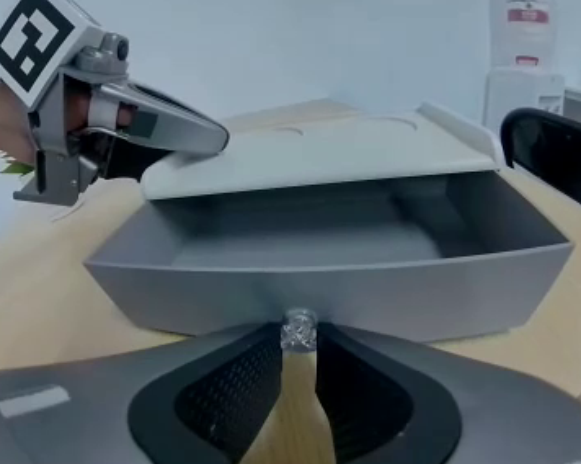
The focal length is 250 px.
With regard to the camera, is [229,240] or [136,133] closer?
[136,133]

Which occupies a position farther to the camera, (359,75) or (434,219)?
(359,75)

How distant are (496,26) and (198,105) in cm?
139.3

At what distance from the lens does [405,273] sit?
0.098 metres

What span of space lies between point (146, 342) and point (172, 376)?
4.55 inches

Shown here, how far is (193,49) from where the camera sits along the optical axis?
68.8cm

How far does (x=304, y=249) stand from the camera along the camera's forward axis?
0.603 feet

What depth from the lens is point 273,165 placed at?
16.2cm

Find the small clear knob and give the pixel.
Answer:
(299, 330)

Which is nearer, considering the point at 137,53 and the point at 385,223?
the point at 385,223

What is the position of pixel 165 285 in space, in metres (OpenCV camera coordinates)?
(-0.066, 0.029, 0.123)

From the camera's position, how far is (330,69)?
798mm

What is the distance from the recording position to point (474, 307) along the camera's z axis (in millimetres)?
106

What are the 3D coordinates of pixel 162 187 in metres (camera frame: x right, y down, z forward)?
(-0.091, -0.031, 0.163)

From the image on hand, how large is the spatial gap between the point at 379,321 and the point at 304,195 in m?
0.136

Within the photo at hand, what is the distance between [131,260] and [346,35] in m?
0.992

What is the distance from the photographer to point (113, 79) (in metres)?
0.146

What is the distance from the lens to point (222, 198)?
0.774 ft
